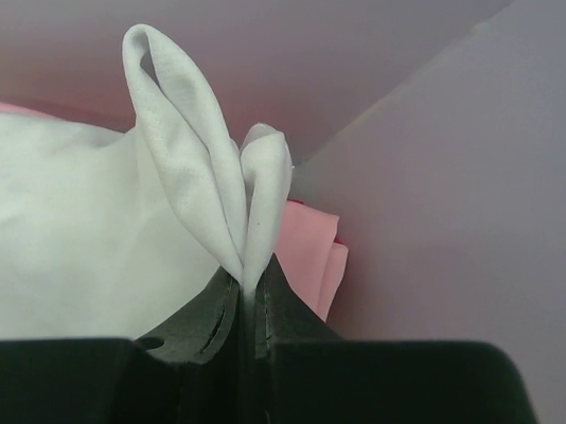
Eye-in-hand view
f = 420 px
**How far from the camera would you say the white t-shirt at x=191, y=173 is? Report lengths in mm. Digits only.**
118

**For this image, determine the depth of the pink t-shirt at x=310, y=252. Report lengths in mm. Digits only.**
267

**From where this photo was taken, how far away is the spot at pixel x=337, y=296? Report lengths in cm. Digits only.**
29

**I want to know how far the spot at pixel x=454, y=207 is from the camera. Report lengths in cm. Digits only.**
21

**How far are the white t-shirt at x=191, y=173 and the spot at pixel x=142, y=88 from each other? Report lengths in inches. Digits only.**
1

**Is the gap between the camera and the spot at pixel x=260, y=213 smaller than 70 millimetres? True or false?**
false

